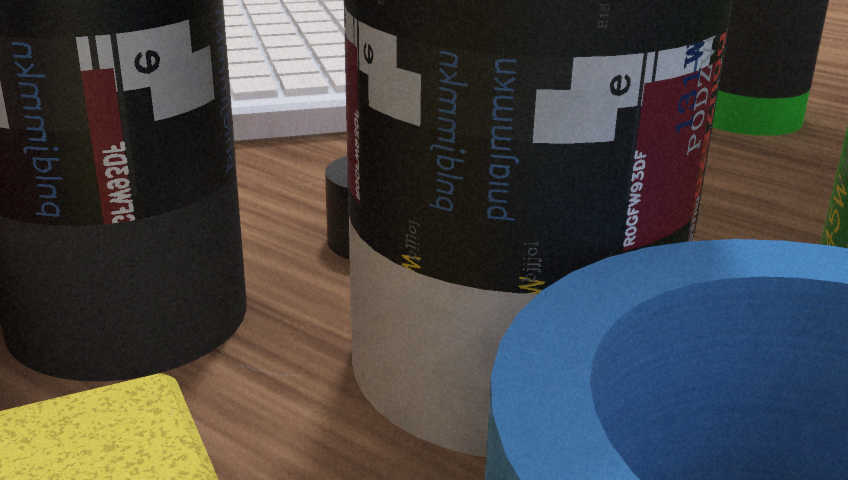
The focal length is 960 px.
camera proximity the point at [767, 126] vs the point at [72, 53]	point at [72, 53]
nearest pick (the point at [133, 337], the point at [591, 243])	point at [591, 243]
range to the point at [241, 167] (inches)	13.1
